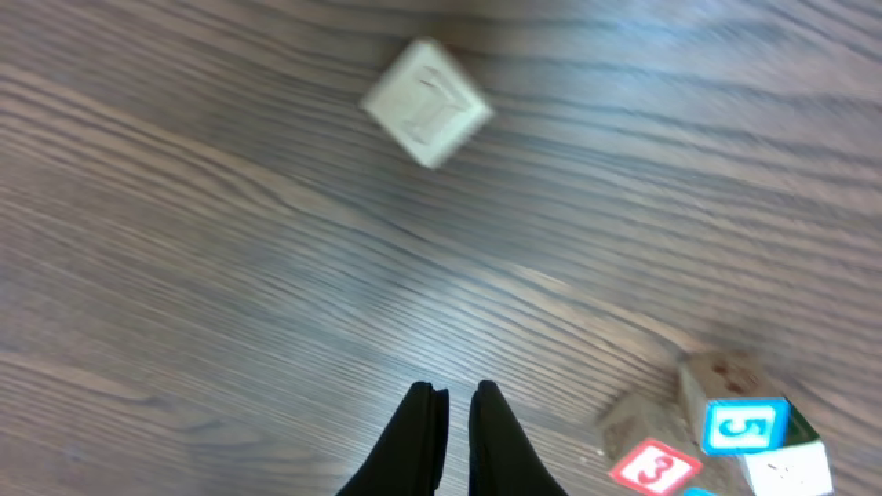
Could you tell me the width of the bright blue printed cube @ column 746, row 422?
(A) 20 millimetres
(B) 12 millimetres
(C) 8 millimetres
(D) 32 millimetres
D
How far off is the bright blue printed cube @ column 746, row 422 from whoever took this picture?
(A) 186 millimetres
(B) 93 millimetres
A
